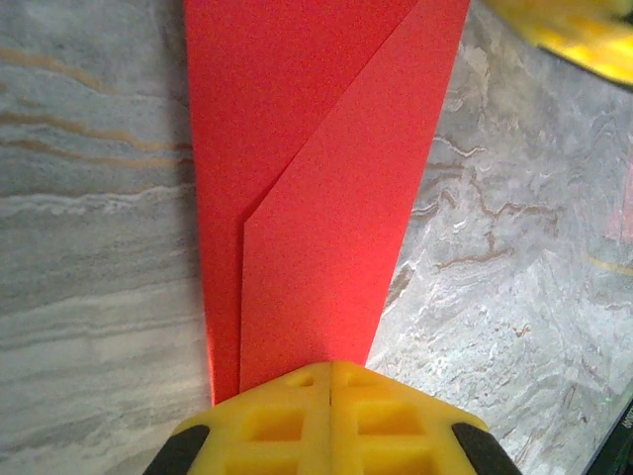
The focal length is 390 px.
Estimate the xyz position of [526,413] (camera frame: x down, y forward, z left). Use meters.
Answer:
(0.081, 0.179, -0.096)

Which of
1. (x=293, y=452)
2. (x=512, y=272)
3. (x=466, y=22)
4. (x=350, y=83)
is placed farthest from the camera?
(x=512, y=272)

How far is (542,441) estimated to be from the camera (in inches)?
7.79

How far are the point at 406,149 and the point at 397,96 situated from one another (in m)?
0.01

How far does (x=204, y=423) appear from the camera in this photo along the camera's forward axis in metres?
0.06

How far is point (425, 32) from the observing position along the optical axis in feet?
0.30

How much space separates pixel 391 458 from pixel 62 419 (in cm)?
5.2

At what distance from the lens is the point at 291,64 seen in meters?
0.07

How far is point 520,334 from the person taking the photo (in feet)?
0.53

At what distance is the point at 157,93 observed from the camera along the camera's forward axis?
0.06 meters

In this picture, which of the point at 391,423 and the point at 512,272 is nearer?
the point at 391,423

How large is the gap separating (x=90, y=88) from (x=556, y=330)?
207 millimetres

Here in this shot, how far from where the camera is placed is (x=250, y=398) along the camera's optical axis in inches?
2.84

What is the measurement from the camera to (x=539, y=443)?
0.20m

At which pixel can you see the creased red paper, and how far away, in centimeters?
(316, 178), 7.8 centimeters

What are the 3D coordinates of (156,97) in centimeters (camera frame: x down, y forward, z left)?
(-2.3, 6.2, 2.7)

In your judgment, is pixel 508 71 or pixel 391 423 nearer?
pixel 391 423

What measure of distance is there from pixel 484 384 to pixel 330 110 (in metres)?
0.12
